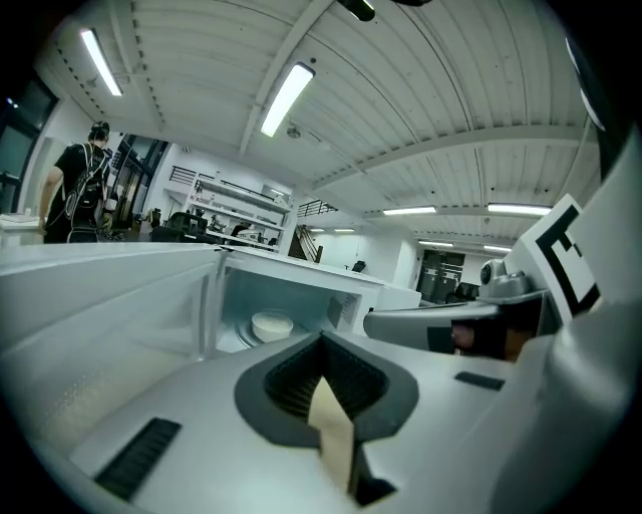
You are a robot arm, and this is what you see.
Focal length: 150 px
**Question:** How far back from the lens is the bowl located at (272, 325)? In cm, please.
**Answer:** That's 33.5 cm.

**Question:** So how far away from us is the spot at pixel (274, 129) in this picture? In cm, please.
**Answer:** Maybe 163.5 cm.

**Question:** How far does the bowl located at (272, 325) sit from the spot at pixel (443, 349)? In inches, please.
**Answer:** Roughly 13.5 in in a straight line.

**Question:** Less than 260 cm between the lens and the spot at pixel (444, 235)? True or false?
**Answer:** false

